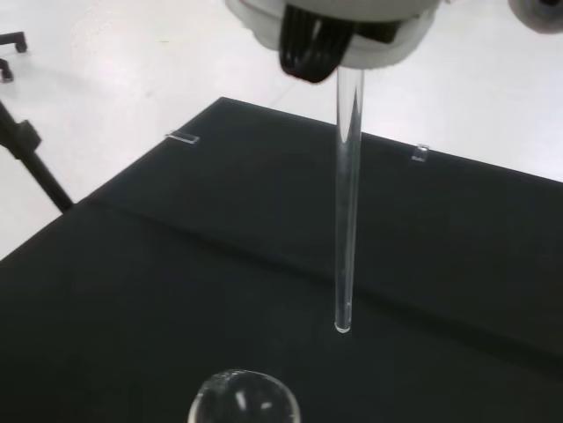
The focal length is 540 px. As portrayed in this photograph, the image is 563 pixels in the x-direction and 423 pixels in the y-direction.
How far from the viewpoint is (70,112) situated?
2375 millimetres

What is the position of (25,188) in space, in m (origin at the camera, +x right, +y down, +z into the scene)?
(-0.889, -0.083, 1.868)

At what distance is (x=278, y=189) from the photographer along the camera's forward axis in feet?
2.297

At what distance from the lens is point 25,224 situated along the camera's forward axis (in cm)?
173.3

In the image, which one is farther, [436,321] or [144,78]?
[144,78]

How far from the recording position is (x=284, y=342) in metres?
0.501

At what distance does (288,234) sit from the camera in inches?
24.70

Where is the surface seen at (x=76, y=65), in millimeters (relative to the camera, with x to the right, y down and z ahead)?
(-1066, -753, 2782)

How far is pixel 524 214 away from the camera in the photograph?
2.266 feet

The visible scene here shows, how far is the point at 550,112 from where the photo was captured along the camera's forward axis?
2540 mm

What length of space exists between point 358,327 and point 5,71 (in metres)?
2.655

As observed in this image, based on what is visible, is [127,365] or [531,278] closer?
[127,365]

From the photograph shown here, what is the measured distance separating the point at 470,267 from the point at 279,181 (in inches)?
10.33

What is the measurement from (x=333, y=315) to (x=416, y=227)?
0.185 metres

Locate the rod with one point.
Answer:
(347, 203)

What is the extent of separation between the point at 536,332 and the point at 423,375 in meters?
0.135

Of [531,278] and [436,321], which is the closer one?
[436,321]

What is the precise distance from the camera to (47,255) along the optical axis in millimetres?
574
